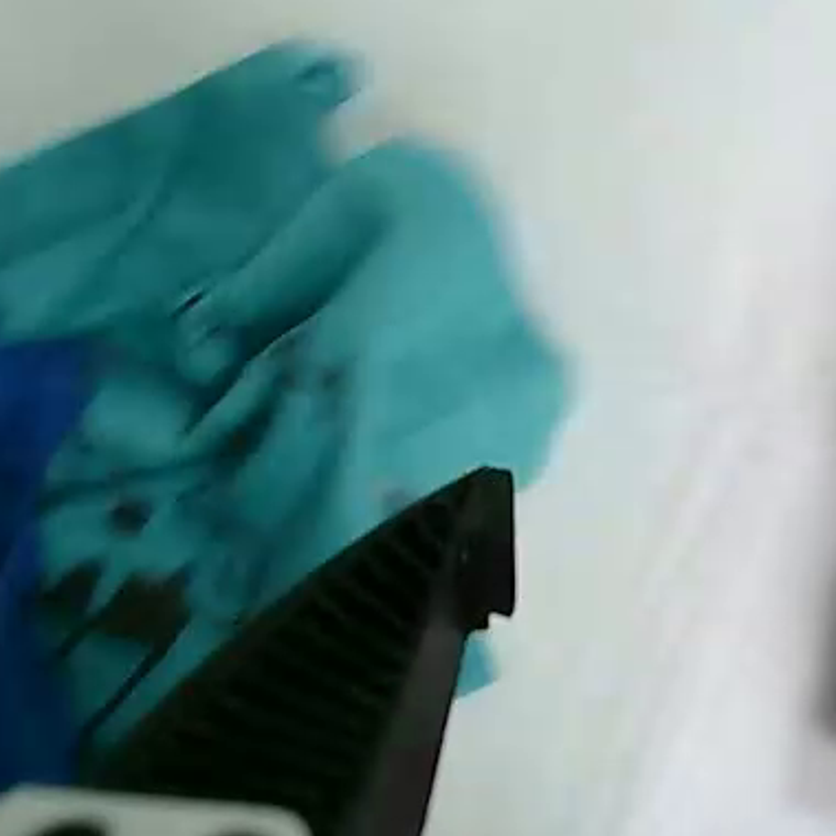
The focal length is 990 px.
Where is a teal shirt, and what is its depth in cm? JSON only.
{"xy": [280, 364], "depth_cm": 22.5}
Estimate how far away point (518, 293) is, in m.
0.24
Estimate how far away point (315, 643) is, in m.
0.10
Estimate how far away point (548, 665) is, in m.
0.26
